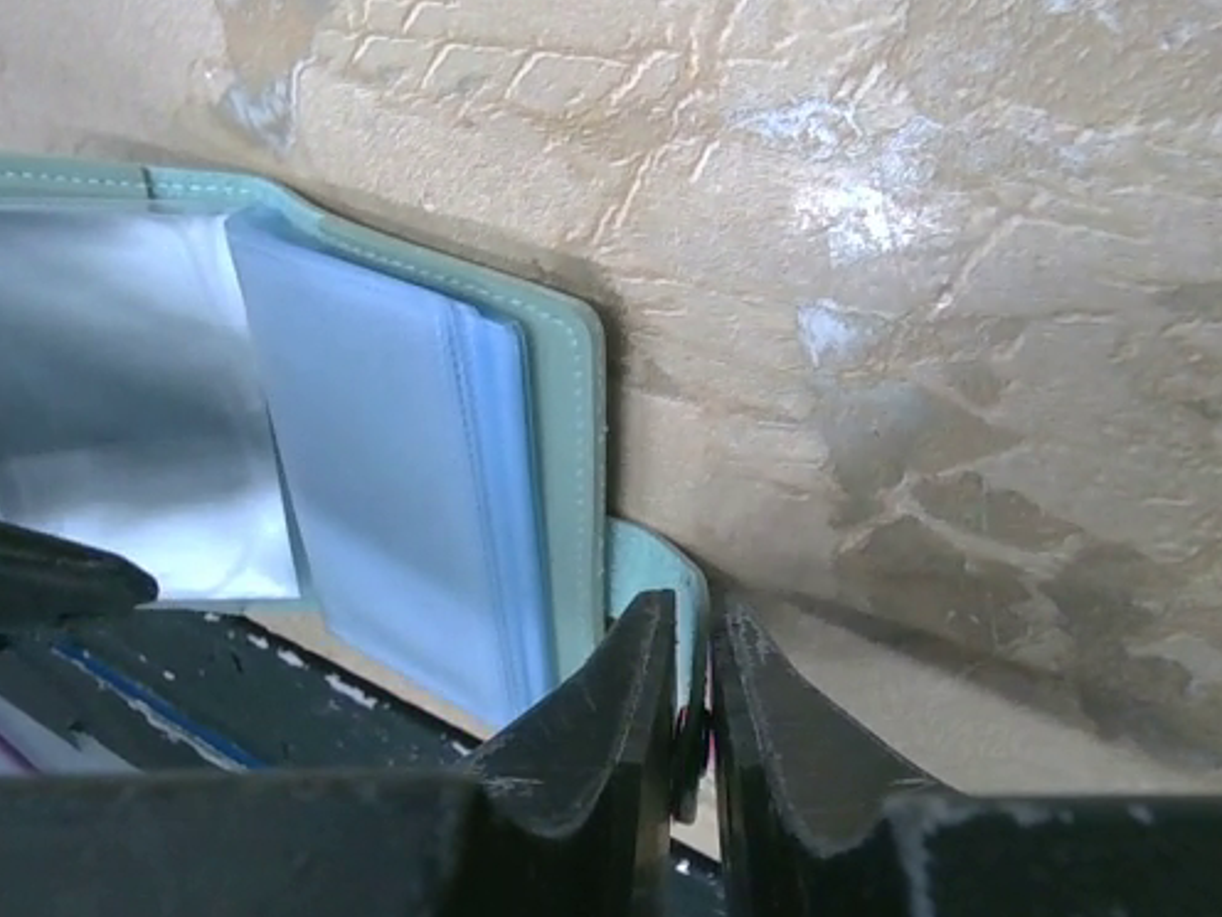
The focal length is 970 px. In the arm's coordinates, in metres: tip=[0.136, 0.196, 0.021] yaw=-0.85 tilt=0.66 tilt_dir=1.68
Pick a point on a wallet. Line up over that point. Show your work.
Wallet: at (227, 385)
Where the gripper would land: (736, 572)
Error right in the picture ≈ -0.112 m
Error up in the picture ≈ 0.013 m
Picture right, in the arm's axes = (cos(yaw), sin(yaw)) = (cos(-0.85), sin(-0.85)) = (0.660, -0.751)
Picture up, in the arm's axes = (-sin(yaw), cos(yaw)) = (0.751, 0.660)
Move = error right · picture right + error up · picture up = -0.112 · (0.660, -0.751) + 0.013 · (0.751, 0.660) = (-0.064, 0.093) m
Goal = tip + move = (0.136, 0.196) + (-0.064, 0.093) = (0.072, 0.289) m
Distance to move = √((-0.064)² + 0.093²) = 0.113 m
Lined up to begin with (within 0.02 m)? 0.113 ≥ 0.02, so no
